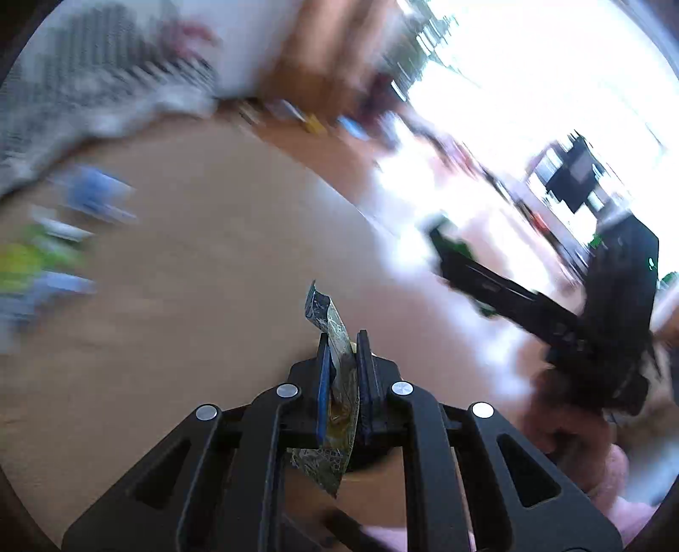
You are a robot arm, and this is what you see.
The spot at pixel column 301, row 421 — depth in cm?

6.6

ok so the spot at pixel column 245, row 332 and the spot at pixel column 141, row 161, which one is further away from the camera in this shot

spot at pixel column 141, row 161

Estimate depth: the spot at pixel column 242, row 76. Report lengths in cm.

150.9

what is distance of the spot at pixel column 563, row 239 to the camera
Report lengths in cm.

233.2

